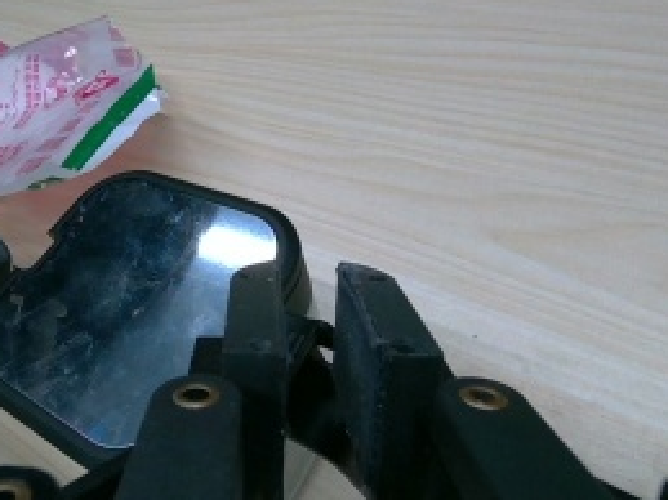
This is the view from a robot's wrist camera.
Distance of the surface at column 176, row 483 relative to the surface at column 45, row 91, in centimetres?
Around 28.9 cm
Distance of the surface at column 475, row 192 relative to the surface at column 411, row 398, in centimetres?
Around 18.3 cm
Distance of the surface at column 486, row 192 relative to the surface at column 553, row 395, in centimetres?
Around 9.2 cm
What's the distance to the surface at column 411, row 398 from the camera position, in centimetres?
Around 7.7 cm
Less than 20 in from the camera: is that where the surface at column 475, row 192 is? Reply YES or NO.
YES
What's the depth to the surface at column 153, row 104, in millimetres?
Around 244 mm
